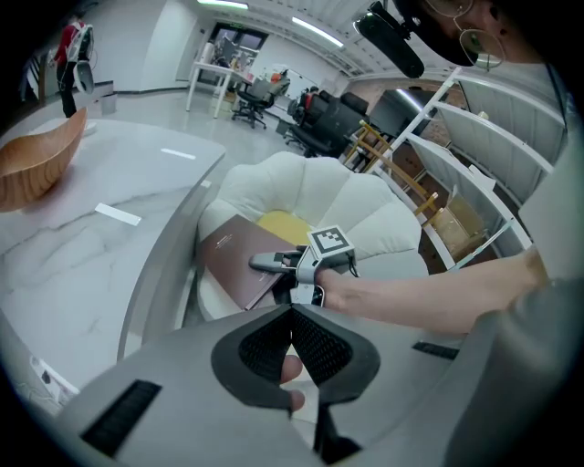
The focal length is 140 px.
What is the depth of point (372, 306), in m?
0.162
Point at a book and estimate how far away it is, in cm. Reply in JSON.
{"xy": [225, 252], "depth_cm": 28.1}
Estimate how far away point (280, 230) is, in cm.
46.7
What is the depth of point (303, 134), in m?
1.131
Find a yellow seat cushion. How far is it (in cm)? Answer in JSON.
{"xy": [283, 224], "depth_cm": 49.5}
